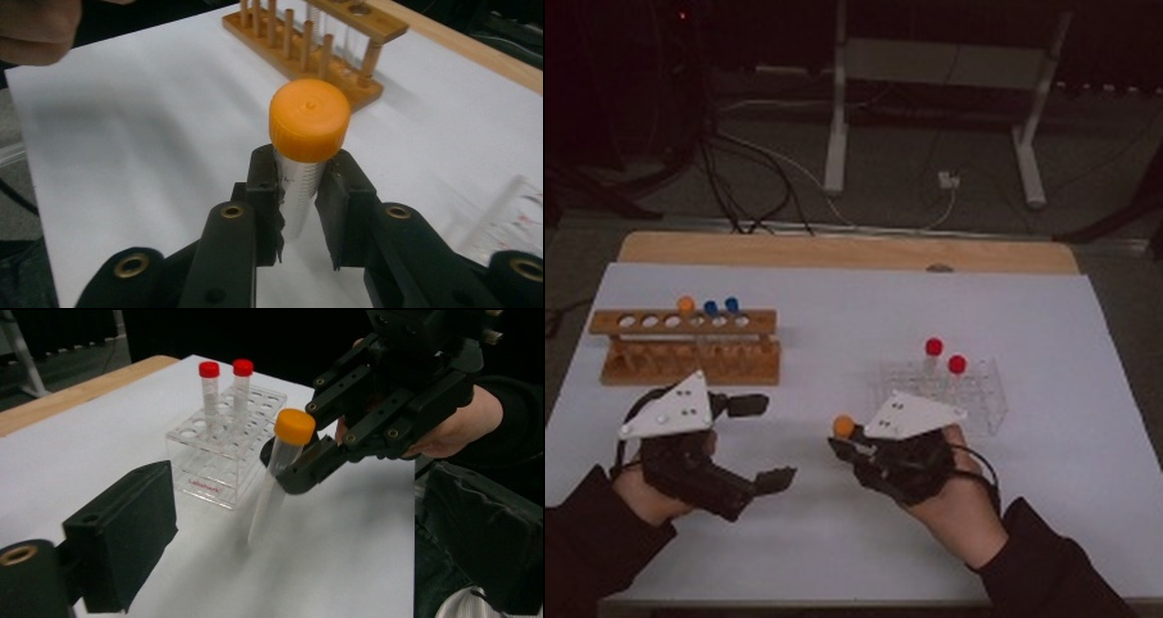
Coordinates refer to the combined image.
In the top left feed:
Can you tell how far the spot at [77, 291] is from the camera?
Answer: approx. 0.188 m
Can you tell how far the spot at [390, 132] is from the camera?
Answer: approx. 0.285 m
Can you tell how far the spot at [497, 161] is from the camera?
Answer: approx. 0.264 m
